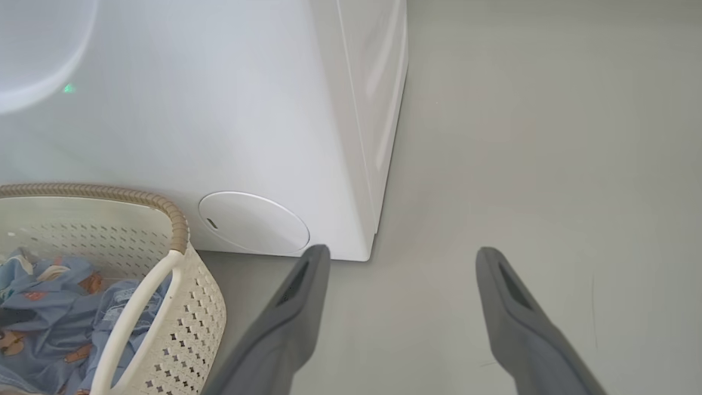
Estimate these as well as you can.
Query: Estimate the camera's range to the surface at 694,132.
a: 99.0 cm
b: 45.6 cm
c: 9.7 cm
d: 21.0 cm
Result: b
Query: So how far away from us is the surface at 442,202 in this picture?
a: 6.3 cm
b: 44.7 cm
c: 12.2 cm
d: 23.3 cm
Result: b
Query: State how much farther from the camera the surface at 619,361 is than the surface at 109,38.
a: 7.8 cm
b: 14.8 cm
Result: a
Query: The surface at 505,283 is how far from the camera?
a: 2.0 cm
b: 8.7 cm
c: 4.2 cm
Result: b
Query: Range to the surface at 675,304?
a: 55.6 cm
b: 32.4 cm
c: 18.9 cm
d: 11.0 cm
Result: b
Query: what depth is the surface at 232,78 at
a: 23.0 cm
b: 42.4 cm
c: 12.4 cm
Result: a
